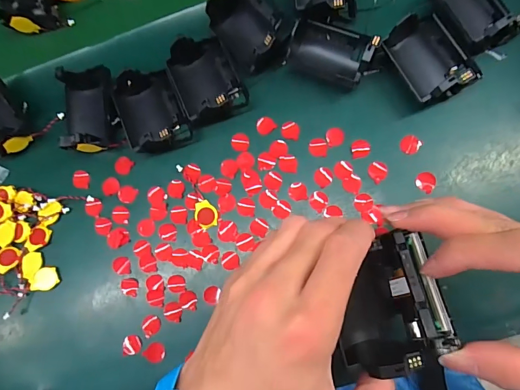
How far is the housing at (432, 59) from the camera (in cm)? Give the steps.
Endpoints: (404, 17), (455, 94)
Physical span ≈ 7.6 cm
Span in pixels = sqrt((455 - 404)^2 + (94 - 17)^2) = 92 px
Focal length ≈ 370 px
Distance from the camera = focal length * physical span / span in pixels = 370 * 7.6 / 92 = 30.6 cm
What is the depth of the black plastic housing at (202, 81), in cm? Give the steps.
Endpoints: (180, 37), (223, 118)
Physical span ≈ 8.0 cm
Span in pixels = sqrt((223 - 180)^2 + (118 - 37)^2) = 92 px
Distance from the camera = focal length * physical span / span in pixels = 370 * 8.0 / 92 = 32.2 cm
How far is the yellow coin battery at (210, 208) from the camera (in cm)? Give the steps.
Endpoints: (205, 199), (205, 229)
Physical span ≈ 2.6 cm
Span in pixels = 229 - 199 = 30 px
Distance from the camera = focal length * physical span / span in pixels = 370 * 2.6 / 30 = 32.1 cm
